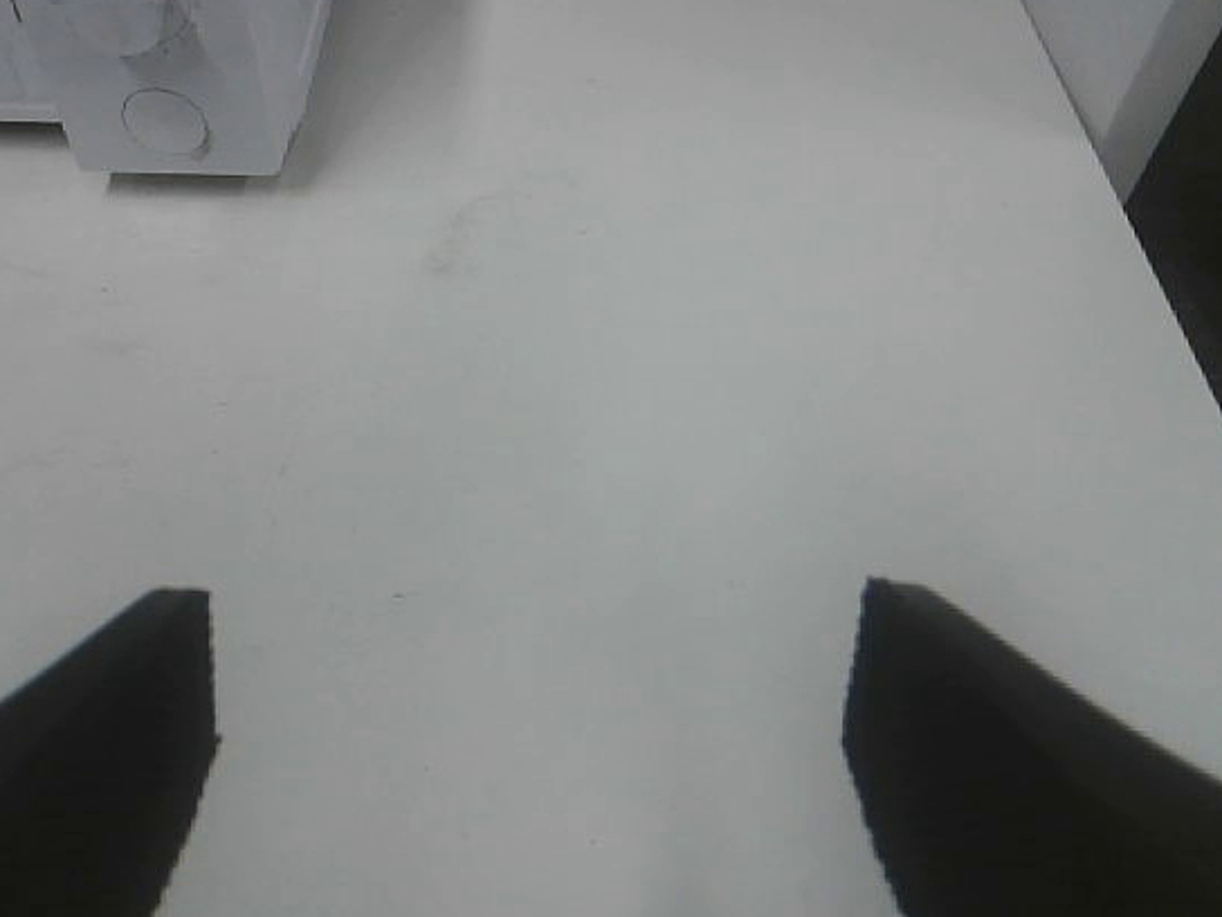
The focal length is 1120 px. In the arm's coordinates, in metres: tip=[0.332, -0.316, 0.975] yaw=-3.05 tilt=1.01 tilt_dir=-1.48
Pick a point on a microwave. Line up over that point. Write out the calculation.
Microwave: pixel (144, 14)
Spot straight below the gripper: below the image
Error right in the image ≈ -0.143 m
Error up in the image ≈ 0.326 m
Image right, in the arm's axes = (cos(yaw), sin(yaw)) = (cos(-3.05), sin(-3.05)) = (-0.996, -0.091)
Image up, in the arm's axes = (-sin(yaw), cos(yaw)) = (0.091, -0.996)
Move = error right * image right + error up * image up = -0.143 * (-0.996, -0.091) + 0.326 * (0.091, -0.996) = (0.172, -0.312) m
Goal = tip + move = (0.332, -0.316) + (0.172, -0.312) = (0.504, -0.628) m
Distance to move = sqrt(0.172^2 + (-0.312)^2) = 0.356 m
Lined up before moving (within 0.02 m)? 0.356 >= 0.02, so no
